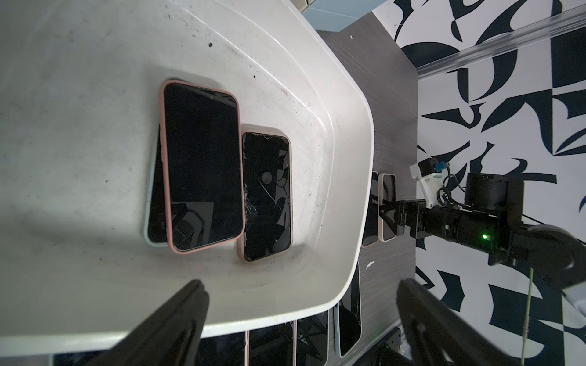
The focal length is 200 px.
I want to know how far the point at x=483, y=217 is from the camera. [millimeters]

323mm.

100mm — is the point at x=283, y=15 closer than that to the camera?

No.

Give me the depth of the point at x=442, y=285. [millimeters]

632mm.

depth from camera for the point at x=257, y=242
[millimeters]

249mm.

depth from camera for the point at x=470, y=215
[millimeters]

335mm.

